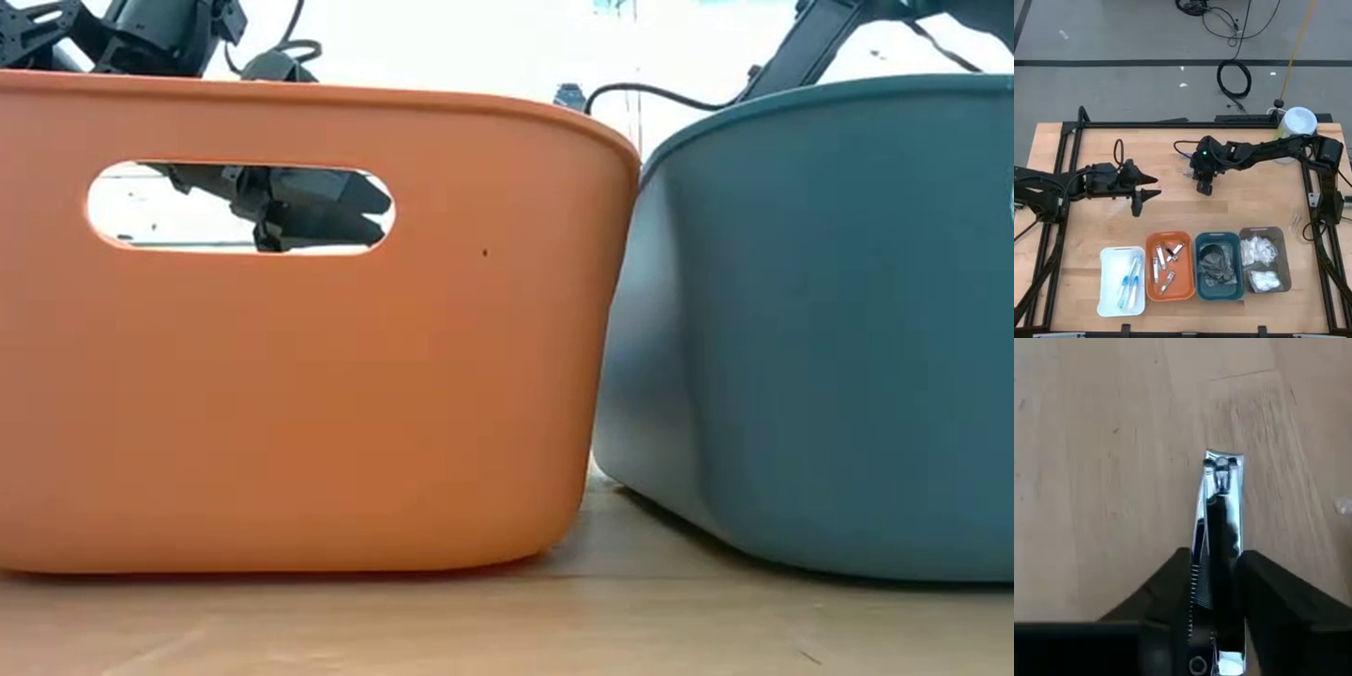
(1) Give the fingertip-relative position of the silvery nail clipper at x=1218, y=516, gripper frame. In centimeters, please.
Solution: Right: 0 cm, up: 2 cm and back: 1 cm.
